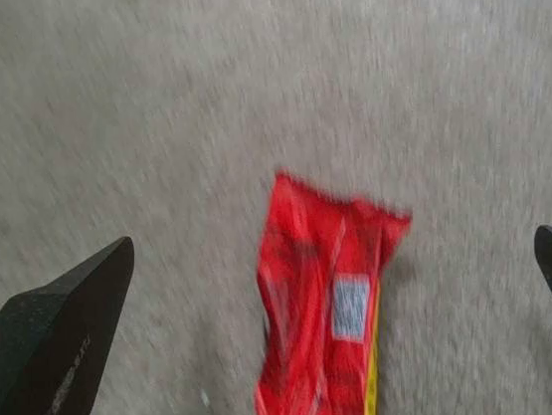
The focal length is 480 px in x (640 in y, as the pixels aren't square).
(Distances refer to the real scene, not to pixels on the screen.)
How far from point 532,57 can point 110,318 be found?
19.3cm

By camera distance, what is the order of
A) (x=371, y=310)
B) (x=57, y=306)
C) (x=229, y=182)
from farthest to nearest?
(x=229, y=182) > (x=371, y=310) > (x=57, y=306)

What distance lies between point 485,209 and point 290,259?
7.8 centimetres

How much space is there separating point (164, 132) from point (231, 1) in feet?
0.211

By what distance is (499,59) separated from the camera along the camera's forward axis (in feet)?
0.688

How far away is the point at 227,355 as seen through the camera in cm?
15.3

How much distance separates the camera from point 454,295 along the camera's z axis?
160mm

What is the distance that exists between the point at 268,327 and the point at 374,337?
0.104ft

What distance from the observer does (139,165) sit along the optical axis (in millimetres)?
185

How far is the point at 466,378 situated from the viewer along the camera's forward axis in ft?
0.483

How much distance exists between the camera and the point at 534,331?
0.503 feet

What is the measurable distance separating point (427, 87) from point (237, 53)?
0.268 feet

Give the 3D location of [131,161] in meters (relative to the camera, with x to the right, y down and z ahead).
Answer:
(-0.055, -0.013, 0.186)

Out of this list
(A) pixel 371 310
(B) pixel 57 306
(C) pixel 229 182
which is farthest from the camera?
(C) pixel 229 182

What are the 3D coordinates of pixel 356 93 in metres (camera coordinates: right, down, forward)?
(0.034, -0.036, 0.201)

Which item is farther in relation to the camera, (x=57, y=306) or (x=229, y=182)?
(x=229, y=182)

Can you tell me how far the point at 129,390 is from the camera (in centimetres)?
14.7

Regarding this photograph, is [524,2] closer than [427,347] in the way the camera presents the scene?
No

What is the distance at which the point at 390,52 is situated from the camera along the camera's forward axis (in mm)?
212

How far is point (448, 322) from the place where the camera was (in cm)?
15.6

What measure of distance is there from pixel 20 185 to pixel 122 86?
4.9 centimetres

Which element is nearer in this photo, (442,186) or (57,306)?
(57,306)

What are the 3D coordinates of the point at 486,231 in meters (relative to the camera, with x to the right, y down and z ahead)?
(0.076, 0.006, 0.170)
